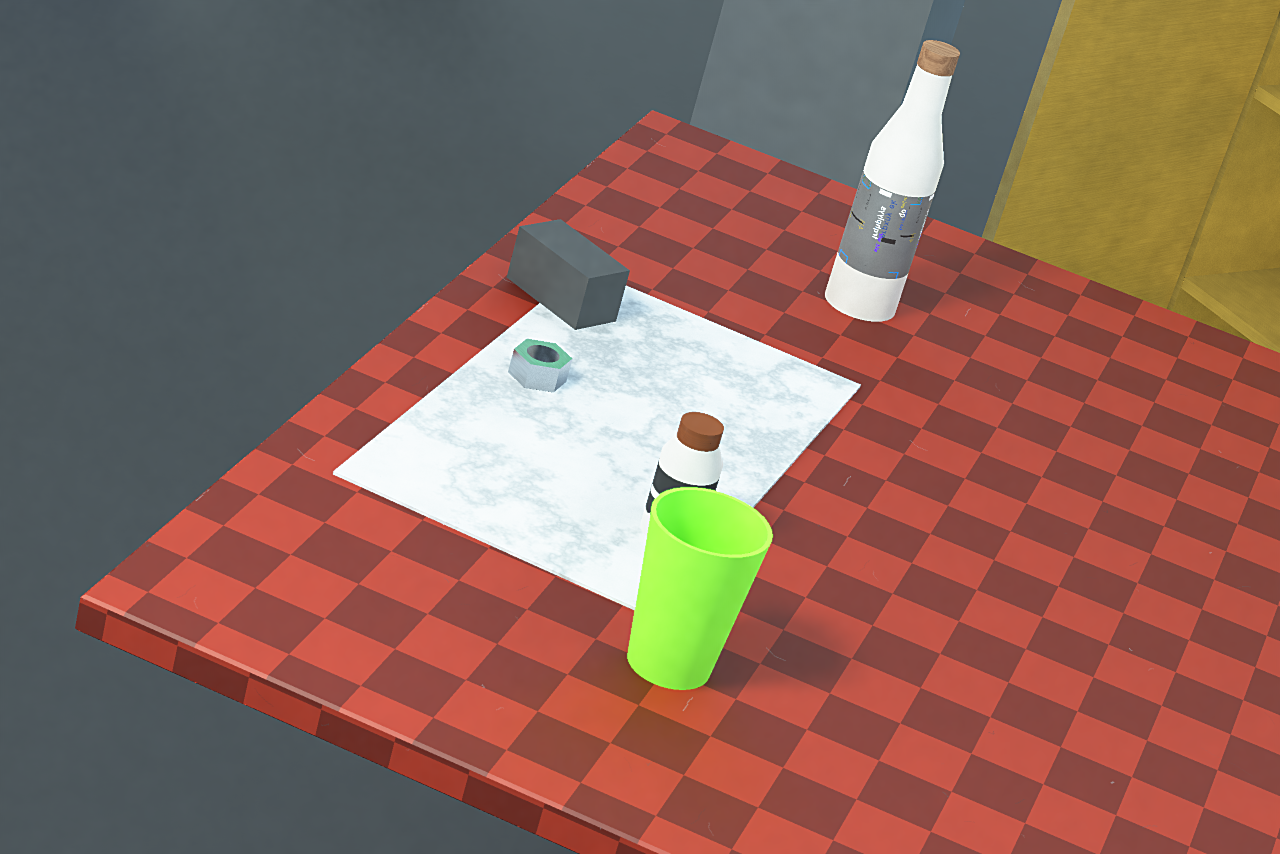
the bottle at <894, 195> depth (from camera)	231 cm
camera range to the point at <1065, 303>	249 cm
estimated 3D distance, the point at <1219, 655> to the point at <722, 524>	42 cm
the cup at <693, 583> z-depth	179 cm
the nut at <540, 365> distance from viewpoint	212 cm
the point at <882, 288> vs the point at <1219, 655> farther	the point at <882, 288>
